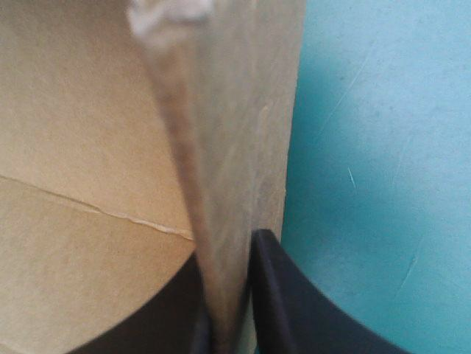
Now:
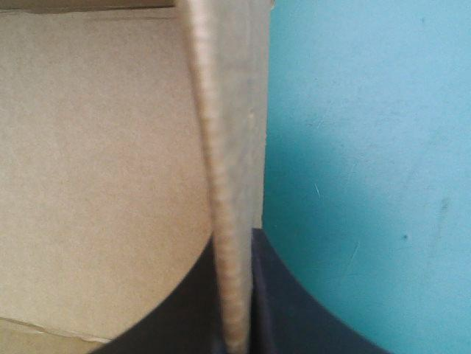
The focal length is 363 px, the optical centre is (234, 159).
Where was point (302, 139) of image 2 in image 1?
[320, 97]
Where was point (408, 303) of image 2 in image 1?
out of view
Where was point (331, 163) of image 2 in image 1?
[363, 132]
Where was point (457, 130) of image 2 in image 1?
out of view
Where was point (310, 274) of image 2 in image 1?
[329, 293]
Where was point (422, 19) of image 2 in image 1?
out of view
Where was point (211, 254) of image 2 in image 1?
on the gripper
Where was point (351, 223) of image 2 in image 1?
[392, 222]
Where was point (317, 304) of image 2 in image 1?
on the gripper
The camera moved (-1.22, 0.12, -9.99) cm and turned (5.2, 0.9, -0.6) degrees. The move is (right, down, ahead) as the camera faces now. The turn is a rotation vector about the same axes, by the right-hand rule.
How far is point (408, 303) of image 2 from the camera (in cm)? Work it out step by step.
Match in image 1: out of view, so can't triangulate
Depth ≈ 28.2 cm
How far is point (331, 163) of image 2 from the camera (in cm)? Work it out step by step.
Match in image 1: (363, 132)
Lens distortion: small
With the camera's turn undone = (363, 132) rotated by (-5.2, -0.9, 0.6) degrees = (356, 166)
Parallax in x = 356 - 331 = 25 px
Pixels from centre = 356 - 234 = 122 px
Depth = (focal length · move right - pixels from centre · move ahead) / parallax = (363 · (-1.22) - 122 · (-9.99)) / 25 = (-442.86 - (-1218.78)) / 25 = 775.92 / 25 = 31.0 cm
